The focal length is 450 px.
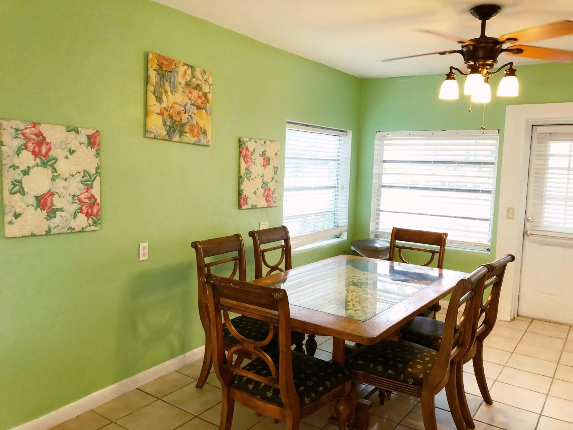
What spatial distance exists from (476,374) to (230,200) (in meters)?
2.00

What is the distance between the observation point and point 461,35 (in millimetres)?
3086

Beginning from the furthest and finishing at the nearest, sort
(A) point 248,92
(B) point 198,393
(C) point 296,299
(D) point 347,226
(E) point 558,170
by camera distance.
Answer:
(D) point 347,226 → (E) point 558,170 → (A) point 248,92 → (B) point 198,393 → (C) point 296,299

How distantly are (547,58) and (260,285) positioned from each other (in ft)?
7.04

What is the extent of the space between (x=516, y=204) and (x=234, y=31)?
291 cm

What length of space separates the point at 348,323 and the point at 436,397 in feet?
4.03

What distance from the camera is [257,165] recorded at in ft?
11.6

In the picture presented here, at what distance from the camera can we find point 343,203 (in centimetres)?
486

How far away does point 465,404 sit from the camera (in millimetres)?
2422

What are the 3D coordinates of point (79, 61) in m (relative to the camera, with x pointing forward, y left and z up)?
(2.31, 1.07, 0.80)

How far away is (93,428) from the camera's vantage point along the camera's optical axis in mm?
2365

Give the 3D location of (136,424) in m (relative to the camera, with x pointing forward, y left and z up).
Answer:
(2.41, 0.81, -1.13)

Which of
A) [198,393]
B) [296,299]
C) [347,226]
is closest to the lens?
[296,299]

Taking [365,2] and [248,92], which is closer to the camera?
[365,2]

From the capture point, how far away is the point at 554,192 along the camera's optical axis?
4078mm

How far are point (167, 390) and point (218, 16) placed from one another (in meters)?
2.41

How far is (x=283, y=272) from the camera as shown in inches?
112

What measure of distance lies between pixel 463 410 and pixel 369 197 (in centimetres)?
282

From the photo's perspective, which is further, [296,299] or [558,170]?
[558,170]

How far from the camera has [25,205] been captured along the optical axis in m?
2.13

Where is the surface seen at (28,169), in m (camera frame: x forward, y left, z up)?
(2.12, 1.23, 0.22)

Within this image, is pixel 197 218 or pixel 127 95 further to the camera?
pixel 197 218

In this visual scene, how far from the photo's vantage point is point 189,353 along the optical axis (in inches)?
125
